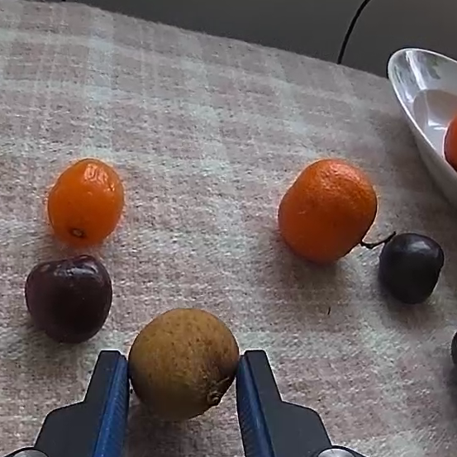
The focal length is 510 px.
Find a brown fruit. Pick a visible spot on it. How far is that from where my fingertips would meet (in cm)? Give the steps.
Where the fingertips would meet: at (182, 368), depth ≈ 13.1 cm
Brown fruit: at (185, 355), depth ≈ 11.6 cm
Forward = object depth - fingertip depth = 11.6 - 13.1 = -1.5 cm
Right of the fingertips ≈ 0.1 cm
Down from the fingertips ≈ -0.7 cm
Straight-line distance = sqrt(forward^2 + right^2 + down^2) = sqrt((-1.5)^2 + 0.1^2 + (-0.7)^2) = 1.7 cm
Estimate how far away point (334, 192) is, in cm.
16.4
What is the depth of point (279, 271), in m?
0.179
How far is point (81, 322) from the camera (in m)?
0.132
